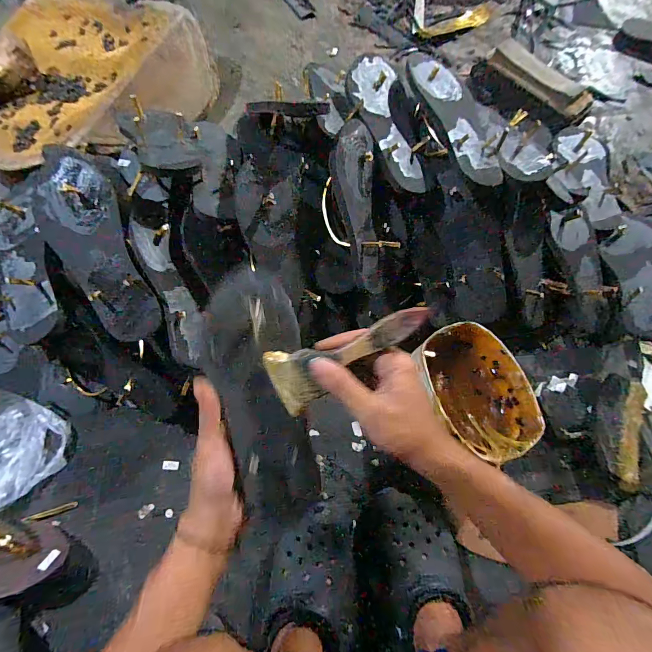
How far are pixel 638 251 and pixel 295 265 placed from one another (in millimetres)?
551

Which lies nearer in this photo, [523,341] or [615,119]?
[523,341]

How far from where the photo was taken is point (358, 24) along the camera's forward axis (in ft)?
2.746

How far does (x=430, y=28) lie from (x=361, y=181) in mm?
645

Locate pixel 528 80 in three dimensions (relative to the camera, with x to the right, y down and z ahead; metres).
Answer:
(0.417, -0.507, 0.741)

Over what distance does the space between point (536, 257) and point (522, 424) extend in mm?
253

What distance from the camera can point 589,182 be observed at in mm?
607

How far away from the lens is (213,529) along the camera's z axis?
1.025 ft

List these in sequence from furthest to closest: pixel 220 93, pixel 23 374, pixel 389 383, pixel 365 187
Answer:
pixel 220 93, pixel 23 374, pixel 365 187, pixel 389 383

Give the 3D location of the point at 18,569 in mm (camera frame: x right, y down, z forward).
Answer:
(-402, 317, 468)

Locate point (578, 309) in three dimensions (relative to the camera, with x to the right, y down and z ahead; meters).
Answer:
(0.405, -0.027, 0.575)

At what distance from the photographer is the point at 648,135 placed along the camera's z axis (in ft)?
2.406

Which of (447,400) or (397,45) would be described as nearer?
(447,400)

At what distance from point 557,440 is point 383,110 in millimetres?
570

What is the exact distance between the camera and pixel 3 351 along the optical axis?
0.557 metres

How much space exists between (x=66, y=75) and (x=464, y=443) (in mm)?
1007

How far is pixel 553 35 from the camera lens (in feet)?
2.684

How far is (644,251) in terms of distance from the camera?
573mm

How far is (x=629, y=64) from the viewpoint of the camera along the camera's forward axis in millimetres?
785

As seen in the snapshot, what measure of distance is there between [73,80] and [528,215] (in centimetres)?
88.9

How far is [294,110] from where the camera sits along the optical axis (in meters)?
0.489

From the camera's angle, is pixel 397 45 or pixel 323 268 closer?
pixel 323 268

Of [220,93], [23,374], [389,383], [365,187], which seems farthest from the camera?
[220,93]
